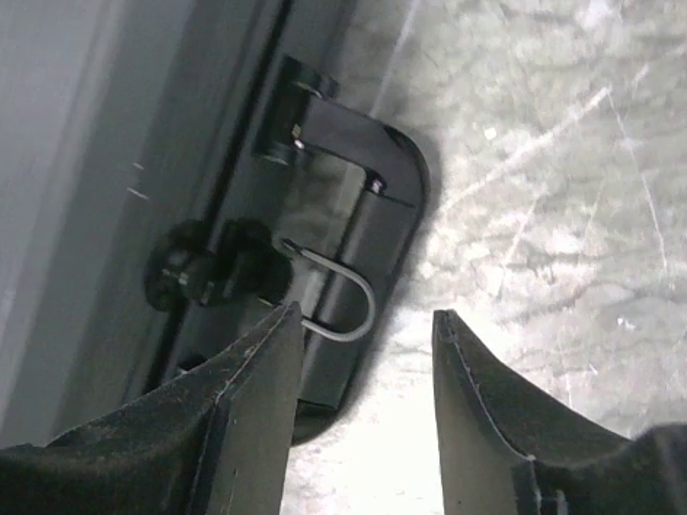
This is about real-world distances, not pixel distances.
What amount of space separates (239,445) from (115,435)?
2.1 cm

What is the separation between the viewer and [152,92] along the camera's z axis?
0.605 feet

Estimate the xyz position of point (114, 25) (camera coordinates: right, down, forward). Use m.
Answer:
(-0.067, -0.068, 0.187)

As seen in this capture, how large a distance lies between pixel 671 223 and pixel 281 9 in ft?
0.512

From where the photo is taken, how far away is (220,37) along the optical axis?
187 mm

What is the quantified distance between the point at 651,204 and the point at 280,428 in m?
0.166

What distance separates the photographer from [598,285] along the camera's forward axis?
23.0 cm

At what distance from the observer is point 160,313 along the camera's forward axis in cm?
22.1

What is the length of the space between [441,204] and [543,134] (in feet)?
0.157

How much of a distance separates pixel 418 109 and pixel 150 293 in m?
0.125

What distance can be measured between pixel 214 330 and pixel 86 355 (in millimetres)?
62

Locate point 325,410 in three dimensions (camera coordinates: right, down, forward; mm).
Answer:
(-7, 62, 259)

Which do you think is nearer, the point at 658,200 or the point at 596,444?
the point at 596,444

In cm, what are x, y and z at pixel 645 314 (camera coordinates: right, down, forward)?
(11.1, 2.1, 22.5)

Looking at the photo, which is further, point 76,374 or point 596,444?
point 76,374

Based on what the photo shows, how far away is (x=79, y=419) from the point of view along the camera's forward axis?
8.34 inches

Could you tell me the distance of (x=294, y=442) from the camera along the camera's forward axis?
264 millimetres

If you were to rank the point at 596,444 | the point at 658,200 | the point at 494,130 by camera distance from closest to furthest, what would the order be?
1. the point at 596,444
2. the point at 658,200
3. the point at 494,130

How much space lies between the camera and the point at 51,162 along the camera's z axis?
19.8 cm

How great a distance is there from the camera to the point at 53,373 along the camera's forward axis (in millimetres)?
203

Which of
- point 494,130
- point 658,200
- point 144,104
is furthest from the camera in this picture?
point 494,130

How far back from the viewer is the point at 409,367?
26.1 cm

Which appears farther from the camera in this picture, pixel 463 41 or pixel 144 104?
pixel 463 41
